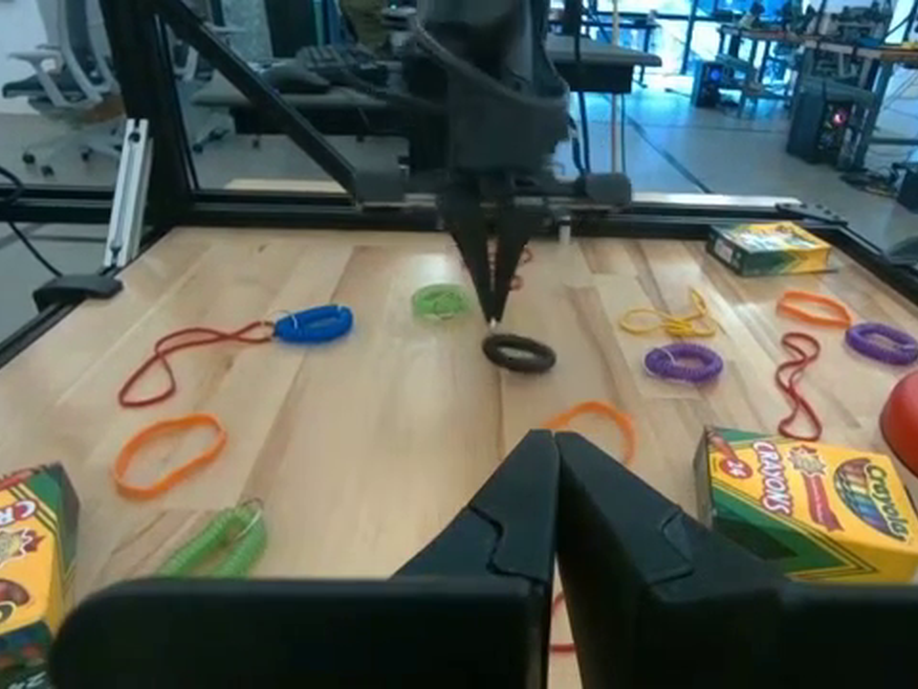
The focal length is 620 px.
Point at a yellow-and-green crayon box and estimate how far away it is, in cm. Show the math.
Position in the image: (758, 247)
Opposite edges: (706, 248), (830, 248)
Size in pixels = 830 - 706 = 124 px
Actual size: about 11.8 cm
Distance = focal length * actual size / size in pixels = 620 * 11.8 / 124 = 59.0 cm
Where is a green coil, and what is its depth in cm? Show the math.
Position in the image: (438, 299)
Opposite edges: (412, 301), (467, 301)
Size in pixels = 467 - 412 = 55 px
Actual size: about 4.6 cm
Distance = focal length * actual size / size in pixels = 620 * 4.6 / 55 = 51.9 cm
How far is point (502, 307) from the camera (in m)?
0.418
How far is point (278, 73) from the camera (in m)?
1.039
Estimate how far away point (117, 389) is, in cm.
39.5
